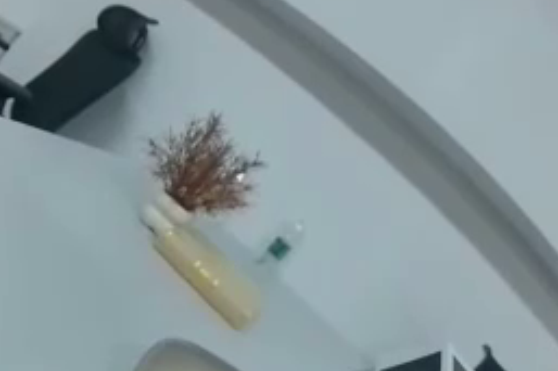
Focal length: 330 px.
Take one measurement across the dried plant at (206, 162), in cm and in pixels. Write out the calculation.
Real size ~ 19.5 cm
Edge pixels: (189, 124), (228, 211)
Size in the image = sqrt((228 - 189)**2 + (211 - 124)**2) = 95 px
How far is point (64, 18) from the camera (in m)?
1.237
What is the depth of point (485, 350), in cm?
78.1
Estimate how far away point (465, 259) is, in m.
1.037
